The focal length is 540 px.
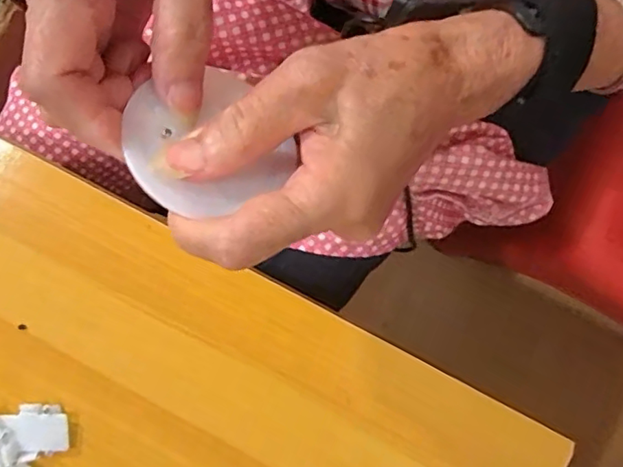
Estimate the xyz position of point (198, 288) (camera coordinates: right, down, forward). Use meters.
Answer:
(-0.075, 0.034, 0.362)

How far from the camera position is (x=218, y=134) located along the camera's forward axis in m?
0.186

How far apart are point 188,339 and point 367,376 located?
11.6 centimetres

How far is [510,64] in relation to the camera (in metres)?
0.207

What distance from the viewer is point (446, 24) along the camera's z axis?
199 millimetres

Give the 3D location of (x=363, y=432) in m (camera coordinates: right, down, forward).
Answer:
(0.030, 0.118, 0.364)

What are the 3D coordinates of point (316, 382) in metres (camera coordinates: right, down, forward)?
(0.002, 0.091, 0.366)

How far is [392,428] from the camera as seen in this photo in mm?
365

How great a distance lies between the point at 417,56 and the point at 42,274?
0.915 feet

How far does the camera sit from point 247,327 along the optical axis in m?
0.366

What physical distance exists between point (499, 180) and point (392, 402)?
0.155m

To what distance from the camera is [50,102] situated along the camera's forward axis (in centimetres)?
16.2

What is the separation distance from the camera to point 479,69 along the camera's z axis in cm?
20.4

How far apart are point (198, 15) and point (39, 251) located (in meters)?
0.233

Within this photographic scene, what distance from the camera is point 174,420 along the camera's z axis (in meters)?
0.358

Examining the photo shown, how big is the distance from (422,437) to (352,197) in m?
0.233

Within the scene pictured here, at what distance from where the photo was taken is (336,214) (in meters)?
0.180

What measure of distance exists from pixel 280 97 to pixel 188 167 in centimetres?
4.0
